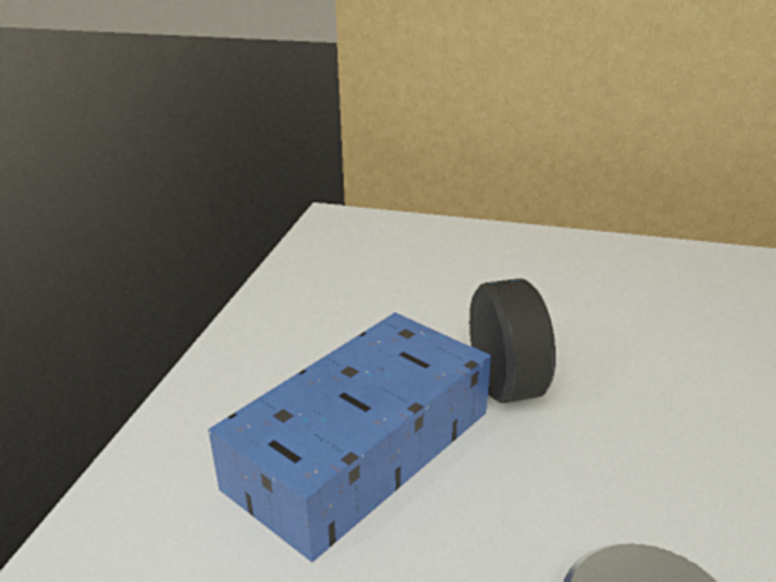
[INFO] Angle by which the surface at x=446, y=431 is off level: 90°
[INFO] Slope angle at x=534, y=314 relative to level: 34°
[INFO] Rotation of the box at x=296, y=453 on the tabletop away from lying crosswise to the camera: 48°
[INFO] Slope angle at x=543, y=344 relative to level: 61°
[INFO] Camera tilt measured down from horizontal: 31°
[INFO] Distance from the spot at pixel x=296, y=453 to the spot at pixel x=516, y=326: 6.5 inches
